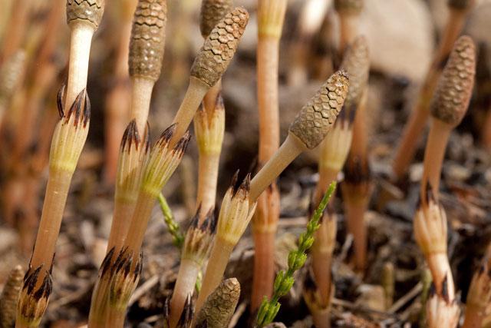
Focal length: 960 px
So how far away from us is the dark brown tip at [80, 110] in this picture?
Answer:
23.2 centimetres
Looking at this photo, what's the depth of point [469, 218]?
Answer:
32.0 centimetres
Range to the horsetail cone at [456, 84]?
Answer:
25.9 centimetres
Along the viewing direction, how far away is point [77, 141]?
Answer:
23.2 centimetres
